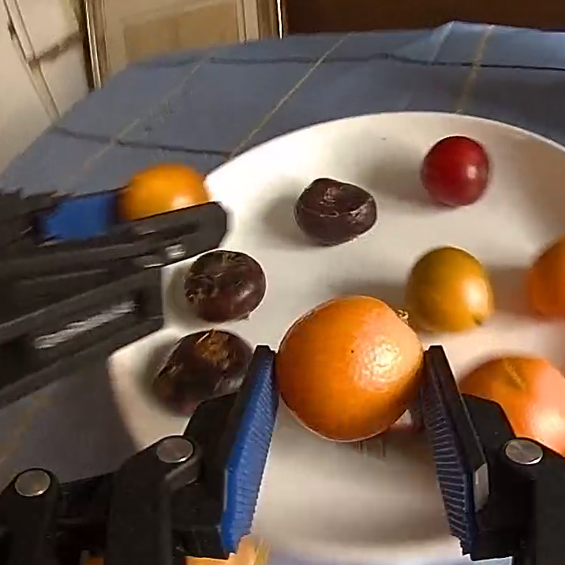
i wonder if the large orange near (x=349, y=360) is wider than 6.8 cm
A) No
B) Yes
A)
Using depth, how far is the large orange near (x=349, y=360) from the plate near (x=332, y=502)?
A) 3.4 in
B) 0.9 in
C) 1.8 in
A)
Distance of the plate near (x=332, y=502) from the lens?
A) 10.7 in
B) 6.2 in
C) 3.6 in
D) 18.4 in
B)
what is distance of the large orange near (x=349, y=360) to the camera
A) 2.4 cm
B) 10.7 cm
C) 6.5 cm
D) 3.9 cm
B)
